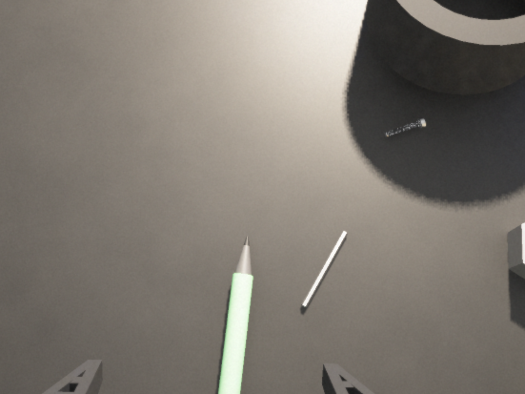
the driver bit lateral side vs the fingertips - right
TCP lateral offset to the bolt - 0.109 meters to the right
fingertips → the roll of tape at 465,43 - 0.195 meters
the driver bit along-axis offset from the fingertips - 0.115 meters
vertical error from the gripper's centerline to the bolt, wrist view - 0.060 meters up
left or right from the jaws to pixel 272,363 - right
the pen left/right from fingers - 0.009 meters to the right
